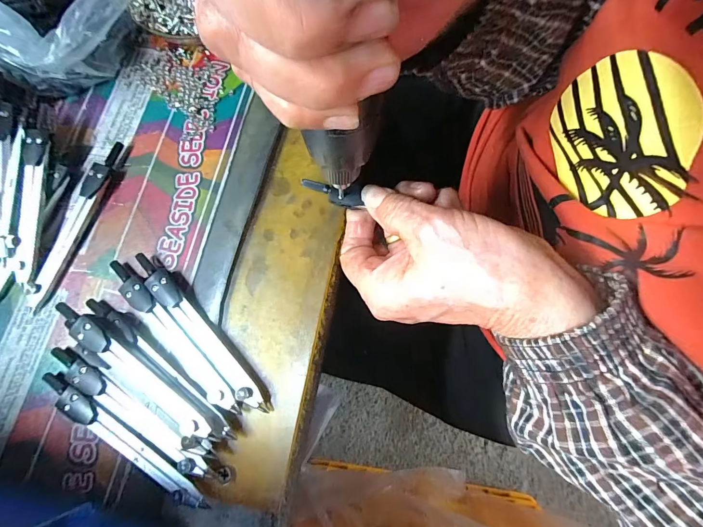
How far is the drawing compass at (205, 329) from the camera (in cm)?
19.2
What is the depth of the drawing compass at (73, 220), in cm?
21.6
